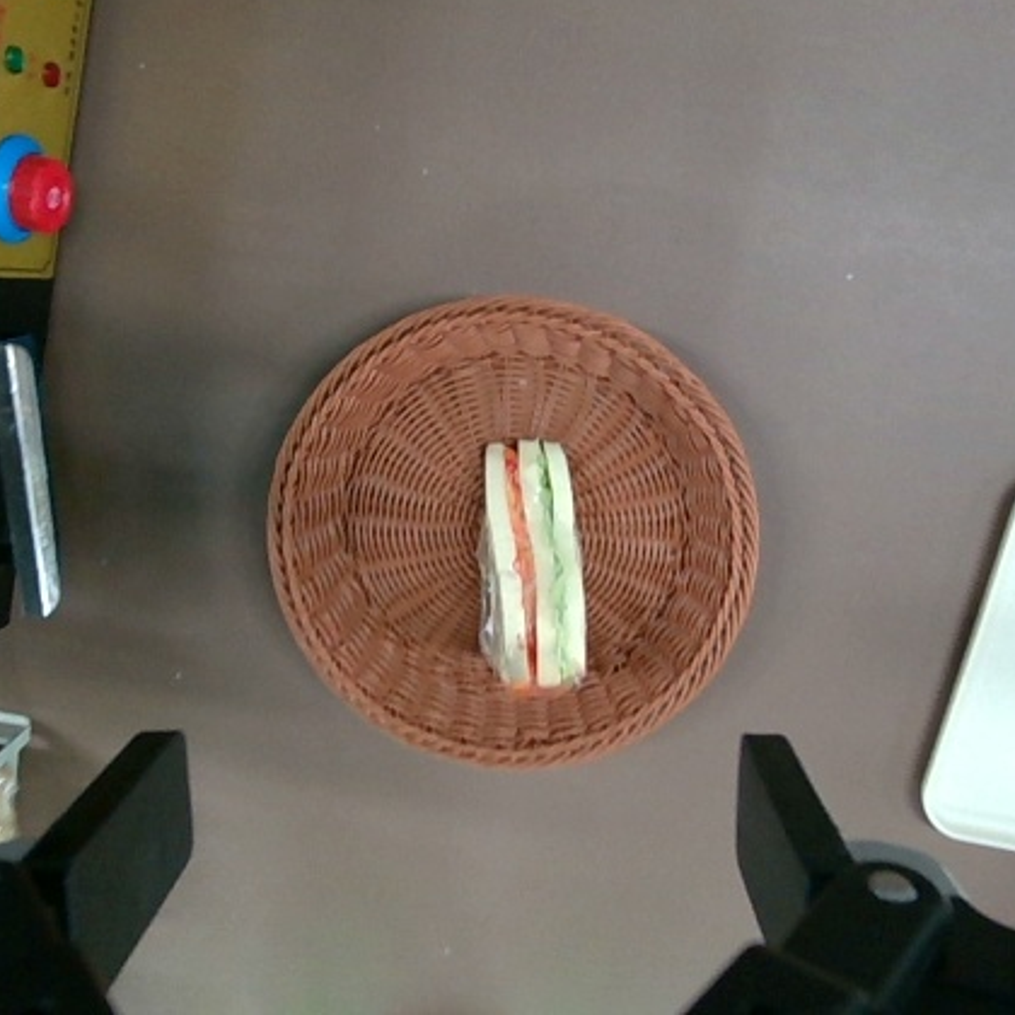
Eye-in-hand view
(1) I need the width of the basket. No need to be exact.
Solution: 11 in
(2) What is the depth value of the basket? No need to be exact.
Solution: 24 in
